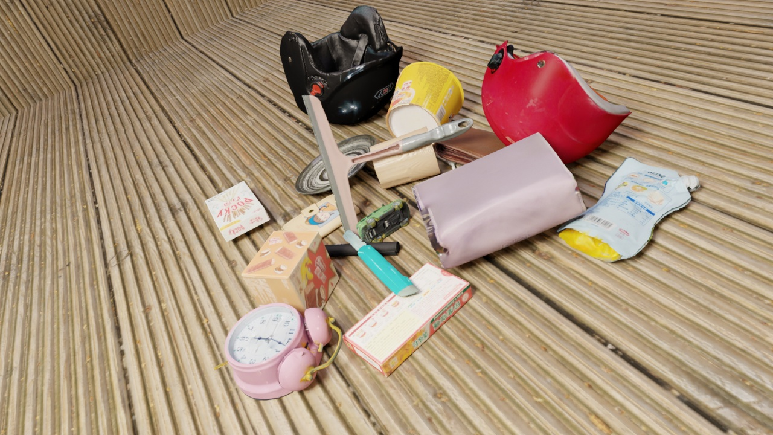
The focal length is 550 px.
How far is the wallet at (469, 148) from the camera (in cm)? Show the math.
Edge pixels: (439, 158), (495, 134)
True span across the line of sight ≈ 10.4 cm
Apparent span = sqrt((495 - 439)^2 + (158 - 134)^2) = 61 px
Distance from the camera = focal length * true span / apparent span = 550 * 10.4 / 61 = 93.8 cm
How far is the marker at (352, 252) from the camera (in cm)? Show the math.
Edge pixels: (327, 251), (401, 248)
True span across the line of sight ≈ 11.2 cm
Apparent span = sqrt((401 - 327)^2 + (251 - 248)^2) = 74 px
Distance from the camera = focal length * true span / apparent span = 550 * 11.2 / 74 = 83.2 cm
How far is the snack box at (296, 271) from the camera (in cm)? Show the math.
Edge pixels: (241, 274), (338, 274)
True span across the line of sight ≈ 13.5 cm
Apparent span = 338 - 241 = 97 px
Distance from the camera = focal length * true span / apparent span = 550 * 13.5 / 97 = 76.5 cm
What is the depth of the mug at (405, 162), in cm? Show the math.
Edge pixels: (374, 169), (434, 149)
True span across the line of sight ≈ 11.0 cm
Apparent span = sqrt((434 - 374)^2 + (169 - 149)^2) = 63 px
Distance from the camera = focal length * true span / apparent span = 550 * 11.0 / 63 = 96.0 cm
